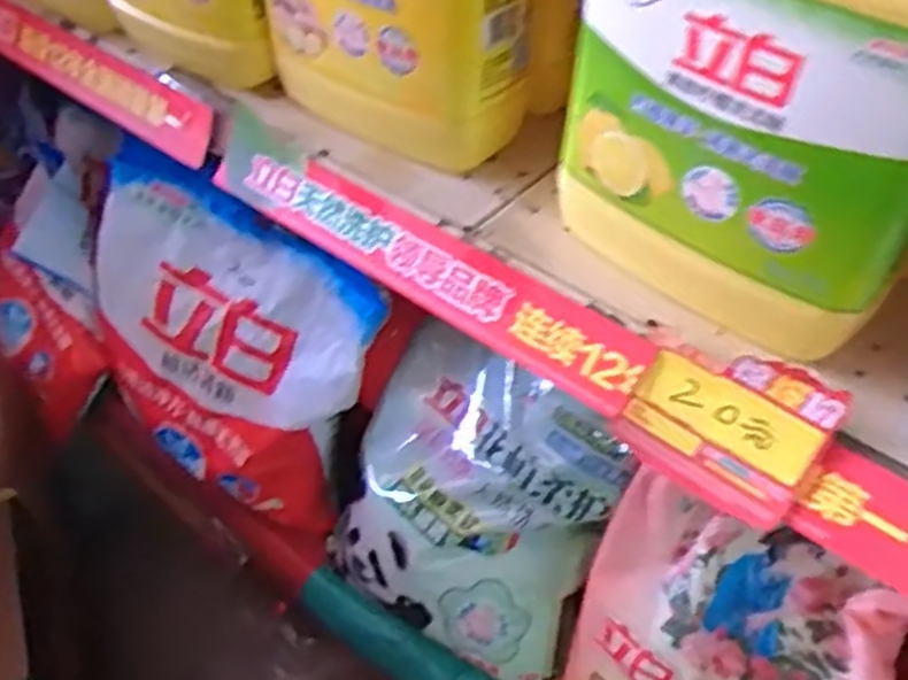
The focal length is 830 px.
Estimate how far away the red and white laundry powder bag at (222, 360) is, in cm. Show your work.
Edges: (125, 138), (327, 532)
Physical size ≈ 41.1 cm
Size in pixels = √((327 − 125)² + (532 − 138)²) = 443 px
Distance from the camera = focal length × physical size / size in pixels = 830 × 41.1 / 443 = 77.0 cm
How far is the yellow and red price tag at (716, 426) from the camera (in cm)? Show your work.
Edges: (642, 376), (818, 473)
Physical size ≈ 9.9 cm
Size in pixels = √((818 − 642)² + (473 − 376)²) = 201 px
Distance from the camera = focal length × physical size / size in pixels = 830 × 9.9 / 201 = 40.9 cm
